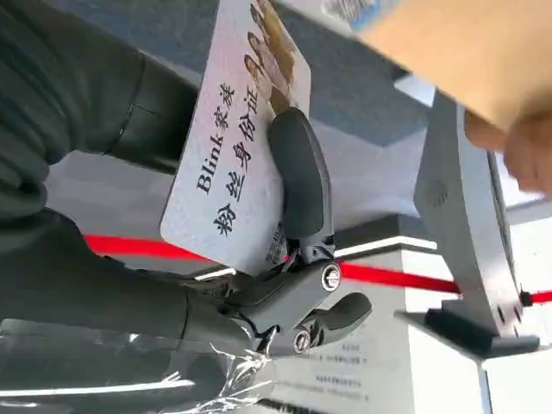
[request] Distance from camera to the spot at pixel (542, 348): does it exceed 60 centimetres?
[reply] yes
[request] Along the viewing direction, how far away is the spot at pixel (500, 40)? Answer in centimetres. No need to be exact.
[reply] approximately 25 centimetres
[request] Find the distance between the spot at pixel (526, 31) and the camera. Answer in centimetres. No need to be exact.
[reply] approximately 25 centimetres
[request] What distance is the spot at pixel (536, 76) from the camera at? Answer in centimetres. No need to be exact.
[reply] approximately 29 centimetres
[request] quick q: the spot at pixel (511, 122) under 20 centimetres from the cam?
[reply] no
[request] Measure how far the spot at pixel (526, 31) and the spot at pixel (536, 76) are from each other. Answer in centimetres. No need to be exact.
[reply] approximately 6 centimetres
